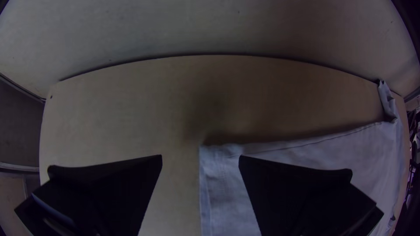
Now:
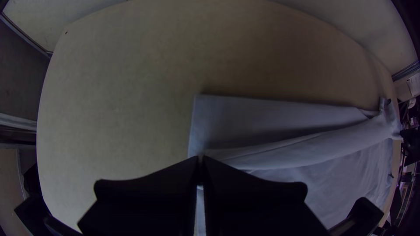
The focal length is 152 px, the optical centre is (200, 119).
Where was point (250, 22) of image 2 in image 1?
[271, 111]
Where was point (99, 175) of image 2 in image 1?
out of view
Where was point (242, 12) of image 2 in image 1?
[261, 91]
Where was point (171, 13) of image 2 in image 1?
[162, 101]
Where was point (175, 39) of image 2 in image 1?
[170, 154]
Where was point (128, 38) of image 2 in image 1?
[113, 140]
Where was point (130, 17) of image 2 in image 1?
[112, 100]
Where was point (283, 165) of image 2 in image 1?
out of view
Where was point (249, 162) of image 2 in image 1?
out of view
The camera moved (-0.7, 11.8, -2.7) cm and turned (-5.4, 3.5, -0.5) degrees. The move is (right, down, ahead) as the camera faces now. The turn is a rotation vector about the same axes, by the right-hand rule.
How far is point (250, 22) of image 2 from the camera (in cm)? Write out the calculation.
In image 1: (271, 111)
Lens distortion: too large to triangulate
Depth ≈ 17.6 cm
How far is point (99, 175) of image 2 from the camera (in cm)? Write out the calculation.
In image 1: out of view, so can't triangulate
Depth ≈ 14.3 cm
